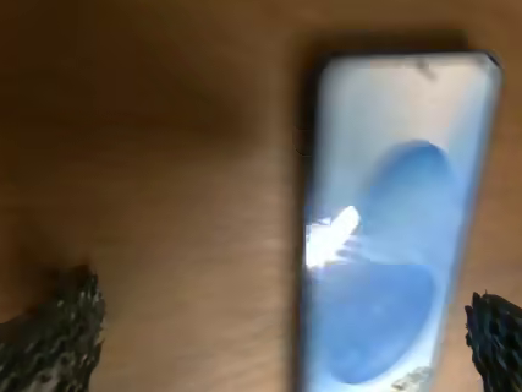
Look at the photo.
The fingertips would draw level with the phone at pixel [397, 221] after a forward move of 5.0 cm.
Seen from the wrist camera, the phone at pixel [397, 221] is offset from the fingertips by 3.8 cm to the right.
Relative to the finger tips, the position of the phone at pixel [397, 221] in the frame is higher.
